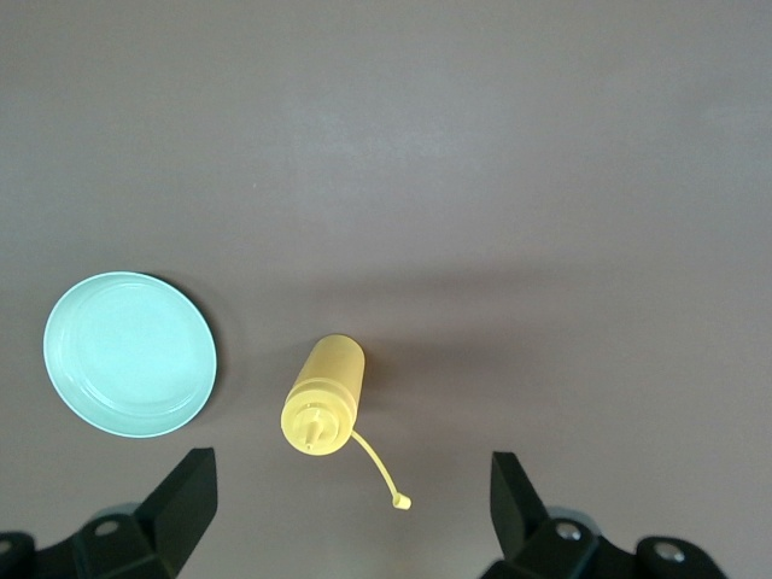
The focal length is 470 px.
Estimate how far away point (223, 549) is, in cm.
60.7
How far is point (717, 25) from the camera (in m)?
0.48
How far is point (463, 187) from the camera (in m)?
0.52
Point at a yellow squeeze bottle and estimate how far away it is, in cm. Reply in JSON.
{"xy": [322, 401], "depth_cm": 39.0}
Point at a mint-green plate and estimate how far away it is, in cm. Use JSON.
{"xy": [129, 355], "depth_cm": 55.1}
